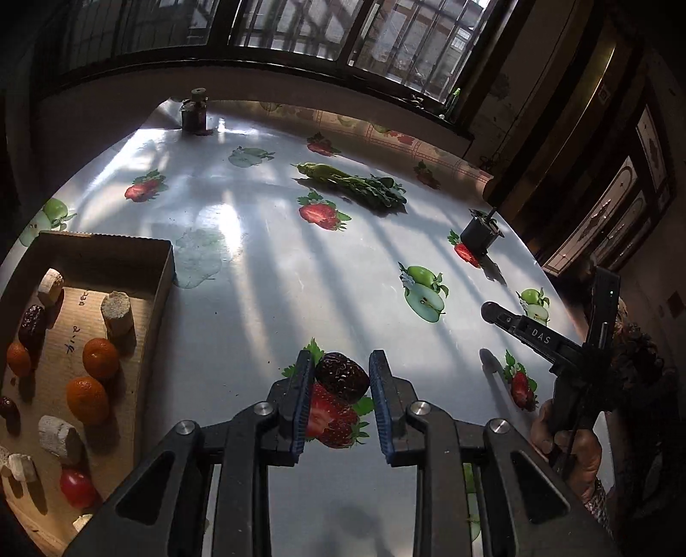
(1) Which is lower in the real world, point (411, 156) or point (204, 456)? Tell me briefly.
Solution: Point (411, 156) is lower.
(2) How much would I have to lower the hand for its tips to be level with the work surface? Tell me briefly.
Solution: I'd estimate 0.087 meters.
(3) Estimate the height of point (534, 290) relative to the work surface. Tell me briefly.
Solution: It's 0.016 meters up.
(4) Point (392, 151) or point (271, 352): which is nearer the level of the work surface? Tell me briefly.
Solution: Point (271, 352) is lower.
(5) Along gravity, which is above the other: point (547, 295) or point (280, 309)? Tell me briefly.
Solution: It's point (547, 295).
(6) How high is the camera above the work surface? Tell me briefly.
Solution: It's 0.203 meters up.
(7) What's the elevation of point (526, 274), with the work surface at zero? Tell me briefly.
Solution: Its height is 0.017 meters.
